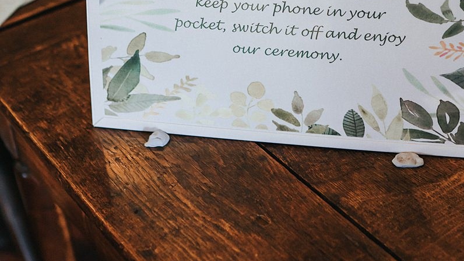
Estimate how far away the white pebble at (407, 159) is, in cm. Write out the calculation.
Edge pixels: (391, 161), (424, 161)
Physical size: about 3.6 cm
Apparent size = 424 - 391 = 33 px
Focal length: about 710 px
Depth = focal length * physical size / apparent size = 710 * 3.6 / 33 = 77.5 cm
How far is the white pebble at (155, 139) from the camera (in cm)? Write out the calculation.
Edge pixels: (146, 141), (169, 141)
Physical size: about 2.6 cm
Apparent size = 169 - 146 = 23 px
Depth = focal length * physical size / apparent size = 710 * 2.6 / 23 = 80.3 cm
